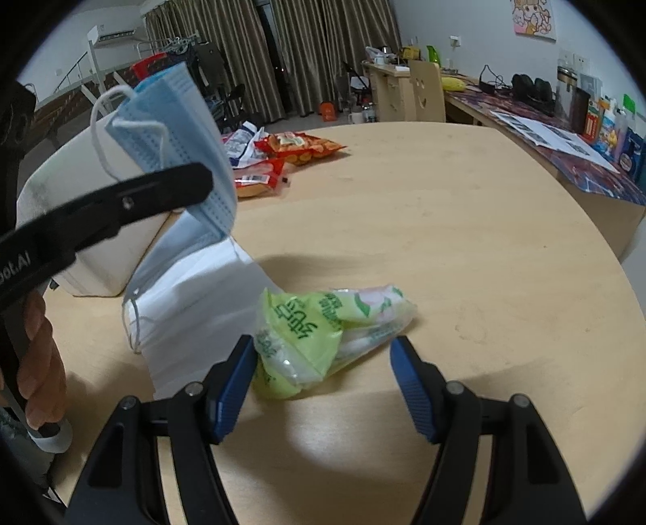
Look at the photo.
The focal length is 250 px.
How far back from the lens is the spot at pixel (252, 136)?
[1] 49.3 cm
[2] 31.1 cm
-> [2] 31.1 cm
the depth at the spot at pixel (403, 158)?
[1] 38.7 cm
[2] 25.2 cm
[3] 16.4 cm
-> [2] 25.2 cm
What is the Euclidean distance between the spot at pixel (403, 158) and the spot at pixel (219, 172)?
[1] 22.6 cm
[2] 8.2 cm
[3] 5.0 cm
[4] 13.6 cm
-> [1] 22.6 cm
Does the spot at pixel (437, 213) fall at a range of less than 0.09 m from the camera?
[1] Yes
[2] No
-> [2] No
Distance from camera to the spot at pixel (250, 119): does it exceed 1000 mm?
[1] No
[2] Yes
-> [2] Yes
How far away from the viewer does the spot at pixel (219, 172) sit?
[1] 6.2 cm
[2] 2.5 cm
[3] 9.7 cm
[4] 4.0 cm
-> [3] 9.7 cm
